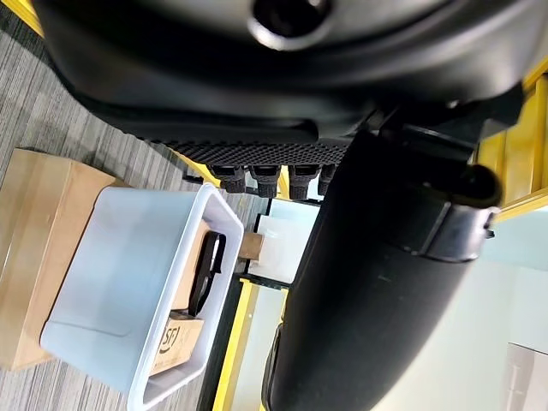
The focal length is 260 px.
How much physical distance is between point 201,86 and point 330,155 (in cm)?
5.1

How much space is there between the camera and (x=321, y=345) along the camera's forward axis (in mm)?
66

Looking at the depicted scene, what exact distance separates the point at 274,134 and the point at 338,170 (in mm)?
17

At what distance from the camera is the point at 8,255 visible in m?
0.560

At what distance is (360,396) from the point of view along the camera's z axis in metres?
0.070

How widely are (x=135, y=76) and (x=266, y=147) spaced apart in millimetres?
37

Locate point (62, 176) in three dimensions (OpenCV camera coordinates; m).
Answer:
(-0.514, -0.090, 0.587)

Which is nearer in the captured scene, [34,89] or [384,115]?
[384,115]

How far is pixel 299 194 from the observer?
0.176 m

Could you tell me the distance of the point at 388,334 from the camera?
0.199 ft

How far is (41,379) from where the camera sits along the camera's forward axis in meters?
0.758

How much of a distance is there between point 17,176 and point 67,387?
2.371ft

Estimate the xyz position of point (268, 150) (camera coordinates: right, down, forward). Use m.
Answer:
(-0.006, -0.021, 0.081)

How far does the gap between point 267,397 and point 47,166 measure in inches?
29.95

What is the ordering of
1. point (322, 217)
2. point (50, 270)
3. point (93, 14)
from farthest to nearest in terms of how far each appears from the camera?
point (50, 270)
point (322, 217)
point (93, 14)

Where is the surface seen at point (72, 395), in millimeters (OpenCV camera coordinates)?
(-741, 616, 876)

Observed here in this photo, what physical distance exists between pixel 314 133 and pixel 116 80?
4.1cm

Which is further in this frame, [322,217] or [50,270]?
[50,270]

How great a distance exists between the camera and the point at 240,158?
0.090 metres

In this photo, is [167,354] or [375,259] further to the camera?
[167,354]

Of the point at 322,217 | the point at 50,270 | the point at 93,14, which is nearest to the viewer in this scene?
the point at 93,14

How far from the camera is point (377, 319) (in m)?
0.060

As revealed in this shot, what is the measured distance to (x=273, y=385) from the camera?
84 mm
